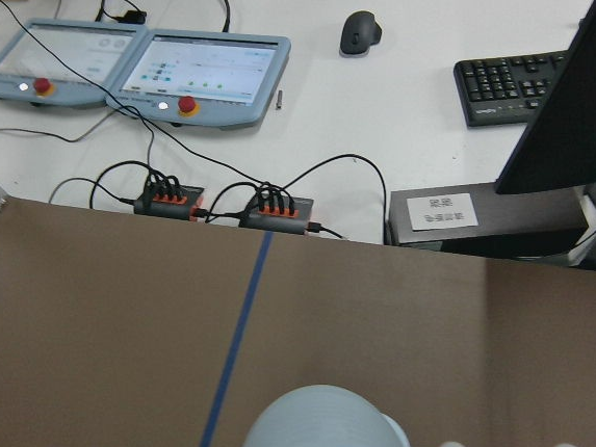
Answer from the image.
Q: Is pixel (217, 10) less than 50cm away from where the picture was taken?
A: No.
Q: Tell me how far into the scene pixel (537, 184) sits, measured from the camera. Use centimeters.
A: I'd say 52.8cm.
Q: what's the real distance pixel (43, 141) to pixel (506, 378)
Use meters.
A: Close to 0.830m.
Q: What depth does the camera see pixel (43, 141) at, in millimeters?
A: Pixel (43, 141) sits about 865mm away.
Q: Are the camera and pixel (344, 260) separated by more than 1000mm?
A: No.
